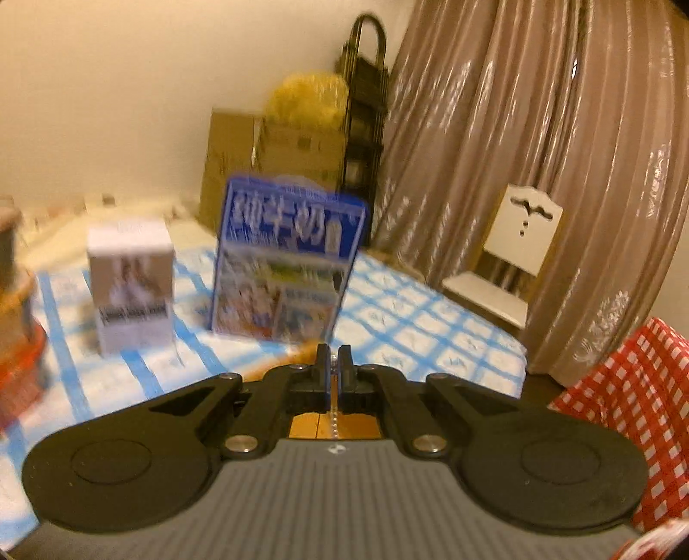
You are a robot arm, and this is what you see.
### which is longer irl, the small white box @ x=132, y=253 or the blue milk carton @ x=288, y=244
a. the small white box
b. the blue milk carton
b

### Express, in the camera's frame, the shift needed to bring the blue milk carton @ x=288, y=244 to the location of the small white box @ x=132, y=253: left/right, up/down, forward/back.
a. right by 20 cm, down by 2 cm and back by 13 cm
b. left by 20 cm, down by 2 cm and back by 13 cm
b

